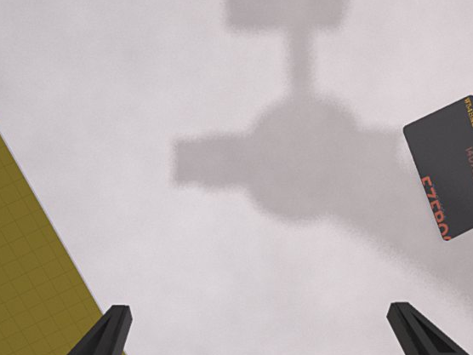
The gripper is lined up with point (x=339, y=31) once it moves 59 millimetres to the right and 62 millimetres up.
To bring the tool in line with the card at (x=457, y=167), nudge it right.
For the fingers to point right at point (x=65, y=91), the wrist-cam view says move up.
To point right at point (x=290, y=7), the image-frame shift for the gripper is up.
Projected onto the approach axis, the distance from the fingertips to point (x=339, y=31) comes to 165 millimetres.
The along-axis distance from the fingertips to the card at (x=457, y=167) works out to 137 millimetres.
